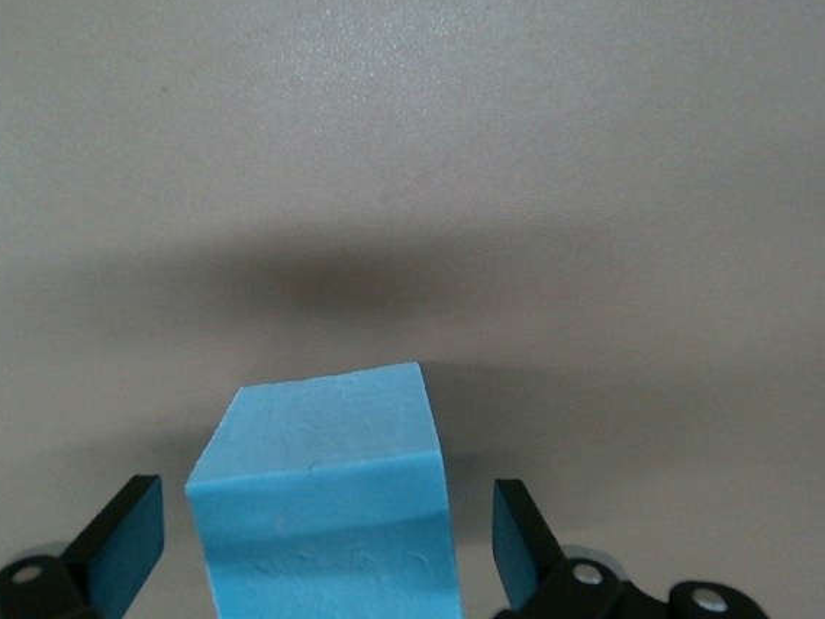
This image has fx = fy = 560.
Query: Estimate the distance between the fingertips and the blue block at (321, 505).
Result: 0.043 m from the fingertips.
